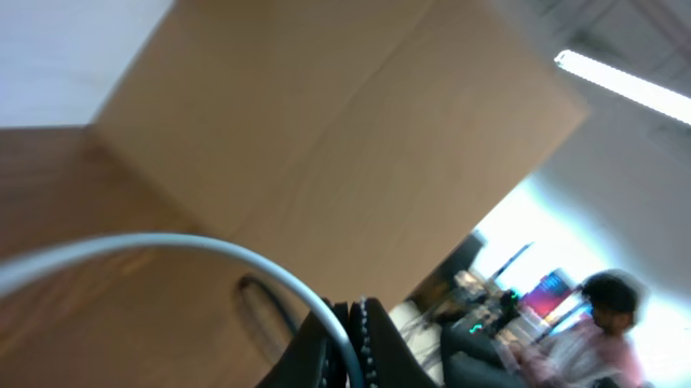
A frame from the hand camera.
### camera to the spot at (406,199) longer than camera to the spot at (622,169)? (Y/N)
N.

### Checking: how far is the spot at (622,169) from the spot at (317,220)? Round it. Reply in plain English.
They're about 3.51 meters apart.

### Could you estimate how far the spot at (416,231) is from the camera? Round it. Reply in plain English.
About 0.81 meters from the camera.

### Give me the range from the camera to the spot at (558,238). Round it. Reply in plain English.
Its depth is about 3.35 meters.

### How far off is the spot at (317,220) from whoever took this picture? Round it. Reply in plain English.
0.81 meters from the camera.

### Estimate the true distance between the spot at (406,199) and the spot at (205,107). Round it. Reply in plain English.
Roughly 0.50 meters in a straight line.

### How far from the camera would you say the spot at (235,19) is? Round it. Reply in plain English.
Roughly 0.74 meters.

### I need the actual distance from the spot at (235,19) to the spot at (416,231), not the on-screen one. Round it. Reply in plain English.
The distance is about 0.61 meters.

